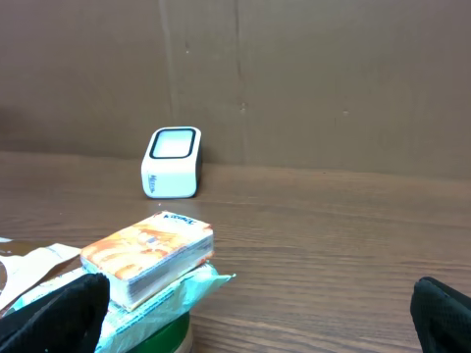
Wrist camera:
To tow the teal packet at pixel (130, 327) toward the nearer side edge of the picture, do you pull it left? yes
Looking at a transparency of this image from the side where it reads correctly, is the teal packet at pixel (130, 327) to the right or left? left
